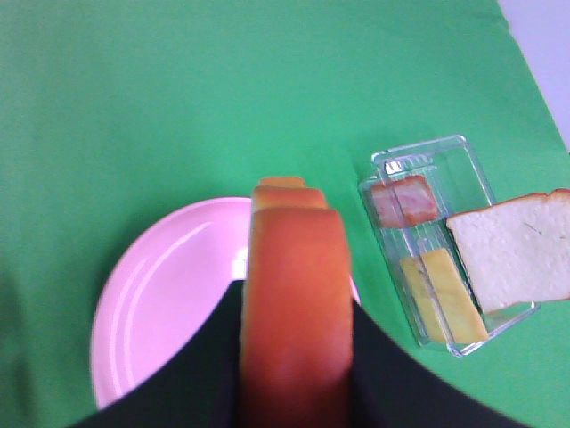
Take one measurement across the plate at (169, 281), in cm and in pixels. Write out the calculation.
Real size ≈ 16.0 cm
Edge pixels: (90, 370), (244, 198)
Size in the image = √((244 − 90)² + (370 − 198)²) = 231 px
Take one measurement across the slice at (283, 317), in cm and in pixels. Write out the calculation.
Real size ≈ 2.0 cm
Edge pixels: (243, 316), (352, 319)
Size in the image = √((352 − 243)² + (319 − 316)²) = 109 px
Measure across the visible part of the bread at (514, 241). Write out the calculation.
Real size ≈ 10.0 cm
Edge pixels: (507, 202), (525, 302)
Size in the image = √((525 − 507)² + (302 − 202)²) = 102 px
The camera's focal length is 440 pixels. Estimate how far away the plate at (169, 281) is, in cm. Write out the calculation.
Depth = focal length × real size / size in the image = 440 × 16.0 / 231 = 30.5 cm
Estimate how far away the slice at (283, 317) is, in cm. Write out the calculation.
Depth = focal length × real size / size in the image = 440 × 2.0 / 109 = 8.1 cm
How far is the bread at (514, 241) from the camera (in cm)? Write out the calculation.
Depth = focal length × real size / size in the image = 440 × 10.0 / 102 = 43.1 cm
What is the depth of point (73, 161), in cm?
33.7
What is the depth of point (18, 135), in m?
0.326
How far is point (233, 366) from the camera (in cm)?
7.8
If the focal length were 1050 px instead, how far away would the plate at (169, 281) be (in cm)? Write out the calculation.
Depth = focal length × real size / size in the image = 1050 × 16.0 / 231 = 72.7 cm
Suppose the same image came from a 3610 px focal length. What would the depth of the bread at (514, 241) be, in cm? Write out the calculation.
Depth = focal length × real size / size in the image = 3610 × 10.0 / 102 = 353.9 cm
